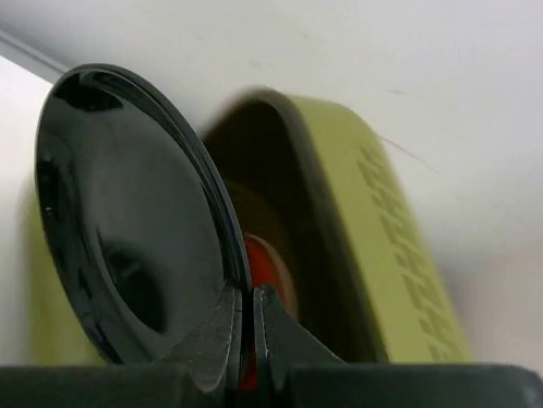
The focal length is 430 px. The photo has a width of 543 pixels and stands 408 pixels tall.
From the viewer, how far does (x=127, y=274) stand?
8.15 inches

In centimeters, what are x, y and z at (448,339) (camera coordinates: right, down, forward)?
(10.3, 8.0, 24.9)

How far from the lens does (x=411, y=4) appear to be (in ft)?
1.545

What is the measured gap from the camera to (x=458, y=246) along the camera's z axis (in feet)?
2.404

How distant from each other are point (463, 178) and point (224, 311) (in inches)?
23.58

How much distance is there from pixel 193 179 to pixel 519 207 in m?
0.624

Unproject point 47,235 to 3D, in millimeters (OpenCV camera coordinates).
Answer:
(-120, 17, 224)

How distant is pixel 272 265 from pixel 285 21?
296 millimetres

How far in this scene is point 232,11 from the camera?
1.679 feet

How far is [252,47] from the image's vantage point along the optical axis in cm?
54.3

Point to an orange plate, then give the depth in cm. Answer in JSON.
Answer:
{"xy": [266, 271], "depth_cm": 38.0}

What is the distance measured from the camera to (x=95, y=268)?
0.218 metres

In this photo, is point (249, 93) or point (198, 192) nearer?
point (198, 192)

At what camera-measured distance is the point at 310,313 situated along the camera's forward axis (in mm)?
389

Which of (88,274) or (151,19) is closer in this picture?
(88,274)

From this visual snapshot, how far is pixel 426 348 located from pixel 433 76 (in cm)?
38.6

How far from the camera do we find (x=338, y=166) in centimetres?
27.6

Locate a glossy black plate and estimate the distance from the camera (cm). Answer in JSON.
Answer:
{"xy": [123, 232], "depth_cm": 20.2}

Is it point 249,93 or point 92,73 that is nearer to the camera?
point 92,73
